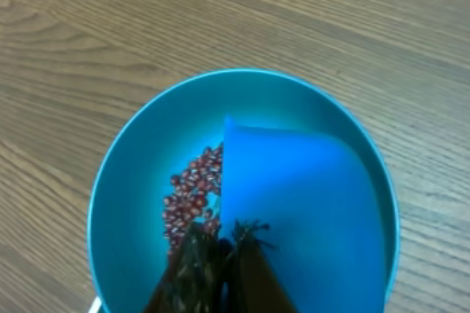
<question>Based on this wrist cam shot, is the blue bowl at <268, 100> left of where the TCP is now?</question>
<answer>nope</answer>
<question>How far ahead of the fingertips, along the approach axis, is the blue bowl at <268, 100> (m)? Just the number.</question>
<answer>0.177</answer>
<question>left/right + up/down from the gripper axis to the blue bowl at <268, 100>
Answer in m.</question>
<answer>0.023 to the right and 0.048 down</answer>
